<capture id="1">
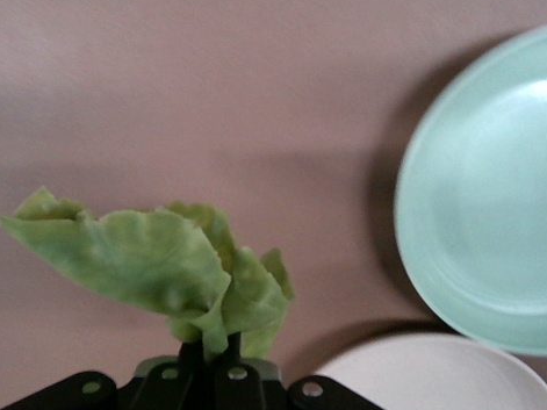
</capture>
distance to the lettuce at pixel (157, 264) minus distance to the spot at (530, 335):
-6.8 inches
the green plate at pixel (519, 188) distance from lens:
11.3 inches
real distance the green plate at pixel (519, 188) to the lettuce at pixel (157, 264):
9.7 inches
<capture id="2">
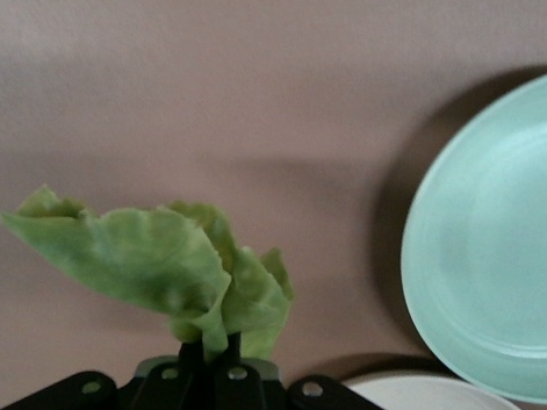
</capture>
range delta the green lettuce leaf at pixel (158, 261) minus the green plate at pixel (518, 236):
-5.7 inches
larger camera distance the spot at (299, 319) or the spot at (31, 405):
the spot at (299, 319)
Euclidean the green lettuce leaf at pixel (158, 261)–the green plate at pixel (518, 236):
9.0 inches
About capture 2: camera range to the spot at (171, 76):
9.6 inches
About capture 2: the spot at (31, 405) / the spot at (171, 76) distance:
7.2 inches
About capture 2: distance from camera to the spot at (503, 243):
10.8 inches
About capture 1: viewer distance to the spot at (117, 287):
5.1 inches
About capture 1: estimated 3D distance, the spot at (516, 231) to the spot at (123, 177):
9.9 inches
